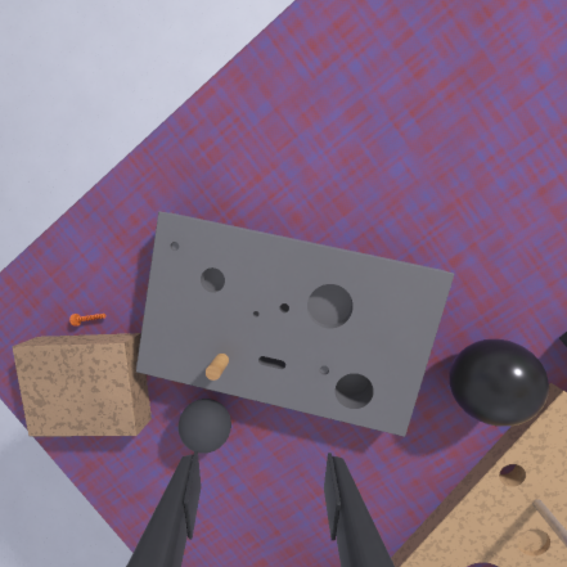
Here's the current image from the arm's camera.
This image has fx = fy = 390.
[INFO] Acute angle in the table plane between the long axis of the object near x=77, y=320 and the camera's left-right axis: 9 deg
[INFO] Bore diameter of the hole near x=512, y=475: 0.7 inches
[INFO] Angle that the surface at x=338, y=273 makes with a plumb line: 90 deg
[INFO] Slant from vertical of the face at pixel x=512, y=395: 82 deg
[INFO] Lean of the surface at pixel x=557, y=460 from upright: 90 deg
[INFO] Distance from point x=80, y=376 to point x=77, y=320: 1.8 inches
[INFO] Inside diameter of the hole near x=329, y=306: 1.2 inches
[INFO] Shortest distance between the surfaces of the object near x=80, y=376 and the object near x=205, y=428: 1.2 inches
